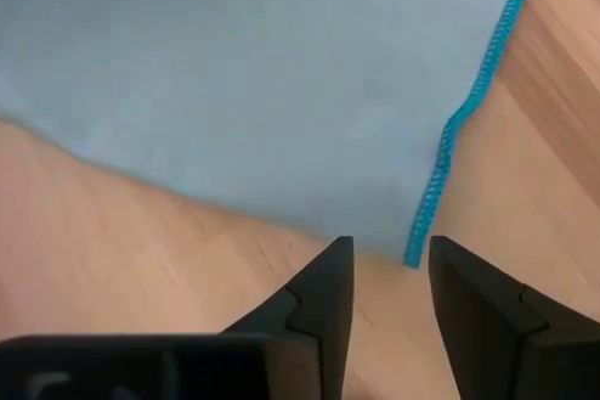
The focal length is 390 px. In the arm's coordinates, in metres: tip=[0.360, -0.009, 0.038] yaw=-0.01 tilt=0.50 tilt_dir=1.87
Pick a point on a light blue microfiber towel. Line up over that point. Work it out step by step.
Light blue microfiber towel: pixel (259, 83)
Going straight down, the gripper lands at: (405, 244)
Error right in the picture ≈ -0.064 m
Error up in the picture ≈ 0.069 m
Picture right, in the arm's axes = (cos(yaw), sin(yaw)) = (cos(-0.01), sin(-0.01)) = (1.000, -0.010)
Picture up, in the arm's axes = (-sin(yaw), cos(yaw)) = (0.010, 1.000)
Move = error right · picture right + error up · picture up = -0.064 · (1.000, -0.010) + 0.069 · (0.010, 1.000) = (-0.063, 0.070) m
New position = tip + move = (0.360, -0.009) + (-0.063, 0.070) = (0.297, 0.061) m
Distance to move = √((-0.063)² + 0.070²) = 0.094 m
Lined up already (within 0.02 m)? 0.094 ≥ 0.02, so no
